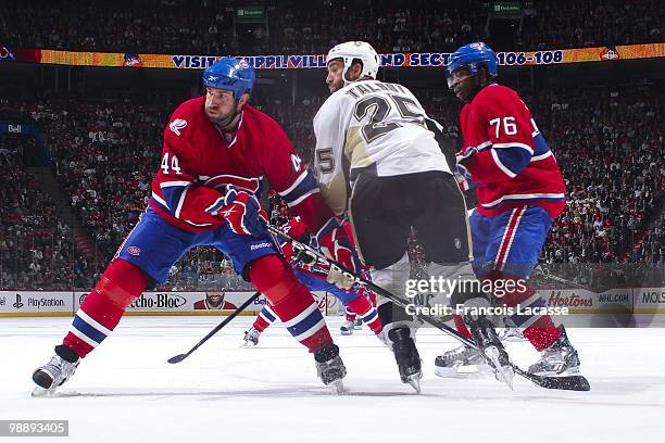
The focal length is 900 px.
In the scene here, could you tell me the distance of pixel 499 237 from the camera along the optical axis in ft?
12.7

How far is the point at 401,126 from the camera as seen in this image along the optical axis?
142 inches

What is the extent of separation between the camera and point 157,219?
3.73 meters

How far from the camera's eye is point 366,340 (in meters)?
7.28

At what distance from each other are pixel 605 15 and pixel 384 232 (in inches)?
786

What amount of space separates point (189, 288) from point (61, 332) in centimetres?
500

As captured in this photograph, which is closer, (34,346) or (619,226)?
(34,346)

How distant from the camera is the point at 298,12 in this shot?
910 inches

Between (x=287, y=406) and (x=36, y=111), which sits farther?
(x=36, y=111)

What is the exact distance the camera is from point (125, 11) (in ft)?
74.8

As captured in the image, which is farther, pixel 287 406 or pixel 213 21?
pixel 213 21

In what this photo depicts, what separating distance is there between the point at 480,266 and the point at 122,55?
18302 millimetres

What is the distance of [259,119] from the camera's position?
148 inches

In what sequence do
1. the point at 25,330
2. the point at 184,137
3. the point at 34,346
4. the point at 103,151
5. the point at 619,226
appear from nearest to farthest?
the point at 184,137
the point at 34,346
the point at 25,330
the point at 619,226
the point at 103,151

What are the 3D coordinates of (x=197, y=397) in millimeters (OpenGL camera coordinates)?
(-514, -671, -3412)

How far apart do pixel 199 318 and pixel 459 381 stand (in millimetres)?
8990

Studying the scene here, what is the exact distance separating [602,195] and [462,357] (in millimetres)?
13810

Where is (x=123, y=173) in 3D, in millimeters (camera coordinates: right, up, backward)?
(-4496, 1039, -19312)

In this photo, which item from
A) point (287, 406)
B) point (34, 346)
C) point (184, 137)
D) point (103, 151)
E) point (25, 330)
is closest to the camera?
point (287, 406)

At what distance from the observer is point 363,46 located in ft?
12.7

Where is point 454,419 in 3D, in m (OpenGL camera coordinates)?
(0.37, -0.60, -2.72)

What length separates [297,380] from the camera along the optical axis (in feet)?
13.8

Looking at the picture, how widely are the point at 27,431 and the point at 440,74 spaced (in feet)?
67.8
